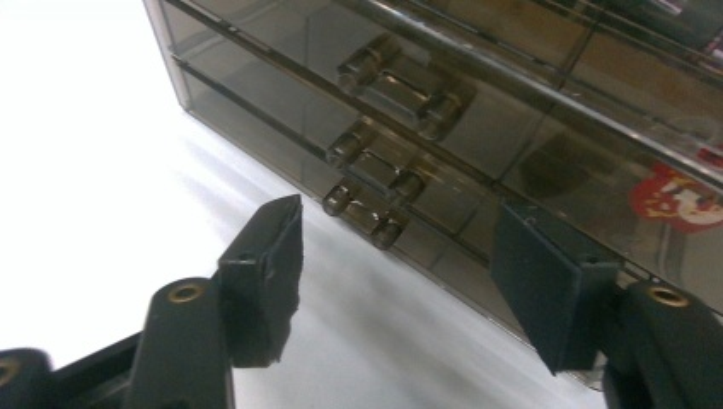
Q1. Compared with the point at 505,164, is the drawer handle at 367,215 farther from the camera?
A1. Yes.

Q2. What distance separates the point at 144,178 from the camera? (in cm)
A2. About 17 centimetres.

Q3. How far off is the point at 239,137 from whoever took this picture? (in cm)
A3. That's 18 centimetres.

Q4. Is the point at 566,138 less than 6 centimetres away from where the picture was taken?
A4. No.

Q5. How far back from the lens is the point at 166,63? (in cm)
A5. That's 17 centimetres.

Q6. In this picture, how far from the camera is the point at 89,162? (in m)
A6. 0.17 metres or so.

